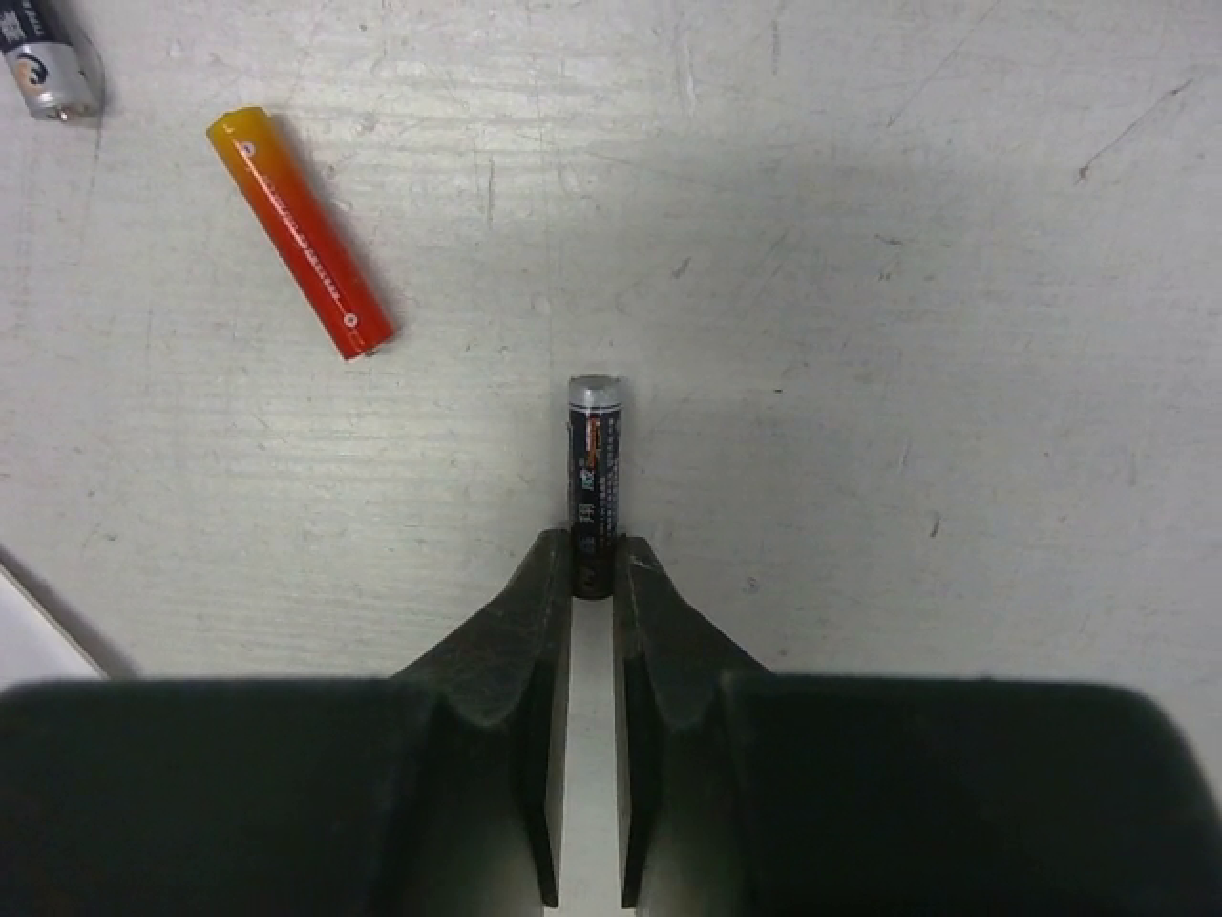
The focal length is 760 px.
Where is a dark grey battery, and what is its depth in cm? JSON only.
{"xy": [596, 405], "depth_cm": 13.5}
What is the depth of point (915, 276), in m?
0.133
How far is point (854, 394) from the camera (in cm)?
14.0
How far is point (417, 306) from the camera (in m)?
0.137
